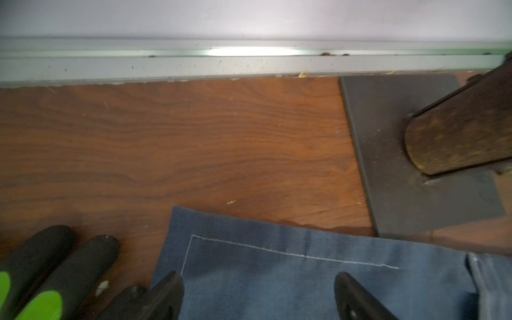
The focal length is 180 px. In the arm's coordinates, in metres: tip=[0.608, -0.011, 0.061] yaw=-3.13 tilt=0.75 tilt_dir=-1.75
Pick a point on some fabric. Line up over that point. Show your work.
Fabric: at (256, 270)
Spot straight below the gripper: (246, 254)
Error right in the image ≈ 0.008 m
Error up in the image ≈ -0.010 m
Image right, in the arm's axes = (cos(yaw), sin(yaw)) = (cos(-3.13), sin(-3.13)) = (-1.000, -0.012)
Image up, in the arm's axes = (-sin(yaw), cos(yaw)) = (0.012, -1.000)
Move = error right × image right + error up × image up = 0.008 × (-1.000, -0.012) + (-0.010) × (0.012, -1.000) = (-0.008, 0.010) m
New position = tip + move = (0.608, -0.011) + (-0.008, 0.010) = (0.600, -0.001) m
Distance to move = √((-0.008)² + 0.010²) = 0.013 m
Lined up already (within 0.02 m)? 0.013 < 0.02, so yes
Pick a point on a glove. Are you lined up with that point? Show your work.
Glove: at (50, 294)
Spot straight below the gripper: (246, 254)
Error right in the image ≈ -0.105 m
Error up in the image ≈ -0.011 m
Image right, in the arm's axes = (cos(yaw), sin(yaw)) = (cos(-3.13), sin(-3.13)) = (-1.000, -0.012)
Image up, in the arm's axes = (-sin(yaw), cos(yaw)) = (0.012, -1.000)
Move = error right × image right + error up × image up = -0.105 × (-1.000, -0.012) + (-0.011) × (0.012, -1.000) = (0.105, 0.012) m
New position = tip + move = (0.608, -0.011) + (0.105, 0.012) = (0.713, 0.001) m
Distance to move = √(0.105² + 0.012²) = 0.106 m
Lined up (within 0.02 m)? 0.106 ≥ 0.02, so no
